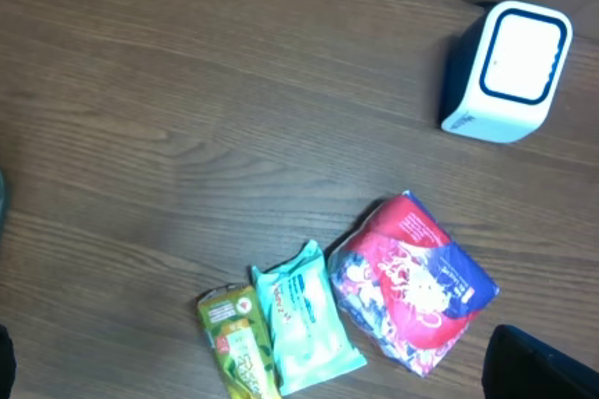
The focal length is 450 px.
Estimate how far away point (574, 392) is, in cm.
6.6
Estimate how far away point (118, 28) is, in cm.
49.4
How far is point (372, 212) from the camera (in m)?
0.460
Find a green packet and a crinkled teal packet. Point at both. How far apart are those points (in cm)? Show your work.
Green packet: at (231, 315), depth: about 41.3 cm
Crinkled teal packet: at (317, 355), depth: about 43.1 cm
Offset across the image: about 9.3 cm
Depth offset = 43.1 - 41.3 = 1.8 cm
Total distance = sqrt(offset across the image^2 + depth offset^2) = sqrt(9.3^2 + 1.8^2) = 9.5 cm
